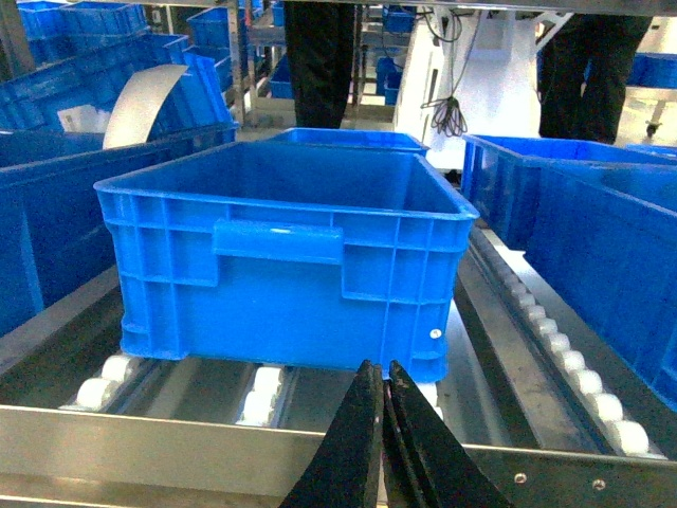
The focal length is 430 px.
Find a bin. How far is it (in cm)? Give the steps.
Location: (280, 255)
Opposite edges: (110, 232), (458, 262)
Span in pixels = sqrt((458 - 110)**2 + (262 - 232)**2) = 349 px
Real span ~ 29.8 cm
Distance = focal length * real span / span in pixels = 430 * 29.8 / 349 = 36.7 cm
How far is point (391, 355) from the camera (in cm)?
38.8
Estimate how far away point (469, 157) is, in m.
1.093
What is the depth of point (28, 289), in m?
0.436
